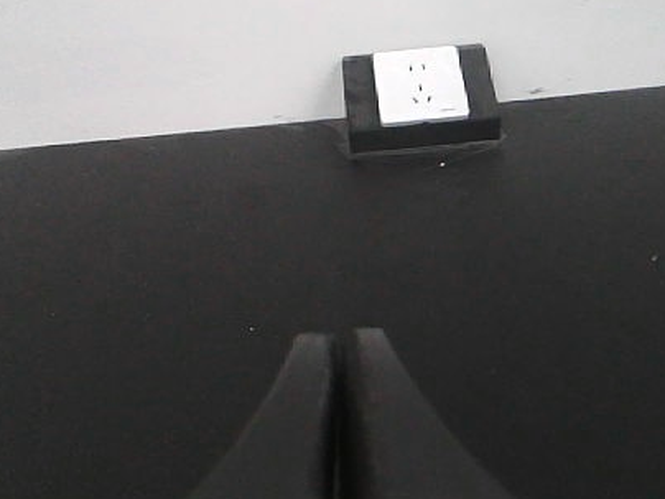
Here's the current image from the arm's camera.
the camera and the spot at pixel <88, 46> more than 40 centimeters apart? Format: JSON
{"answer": true}

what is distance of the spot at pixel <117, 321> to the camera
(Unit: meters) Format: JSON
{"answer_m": 0.577}

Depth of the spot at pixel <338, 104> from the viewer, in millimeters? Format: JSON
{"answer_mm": 830}

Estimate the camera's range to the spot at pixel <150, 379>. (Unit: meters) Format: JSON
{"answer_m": 0.523}

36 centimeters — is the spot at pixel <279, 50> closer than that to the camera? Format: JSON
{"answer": false}

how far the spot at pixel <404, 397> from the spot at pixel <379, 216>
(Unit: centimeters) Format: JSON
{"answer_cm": 56.9}

